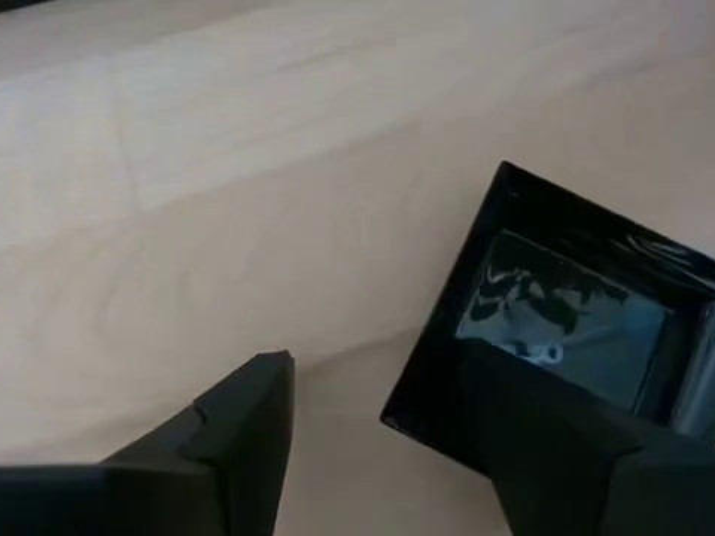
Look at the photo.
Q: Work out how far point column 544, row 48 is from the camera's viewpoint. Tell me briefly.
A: 12.5 centimeters.
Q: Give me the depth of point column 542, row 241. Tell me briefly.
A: Somewhere near 11.0 centimeters.
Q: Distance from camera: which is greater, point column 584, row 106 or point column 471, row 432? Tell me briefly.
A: Probably point column 584, row 106.
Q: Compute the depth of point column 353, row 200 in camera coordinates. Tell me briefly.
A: Estimated at 11.7 centimeters.
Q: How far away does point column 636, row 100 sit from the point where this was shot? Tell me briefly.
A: Its depth is about 12.4 centimeters.
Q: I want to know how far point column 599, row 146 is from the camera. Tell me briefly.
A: The depth is 12.2 centimeters.
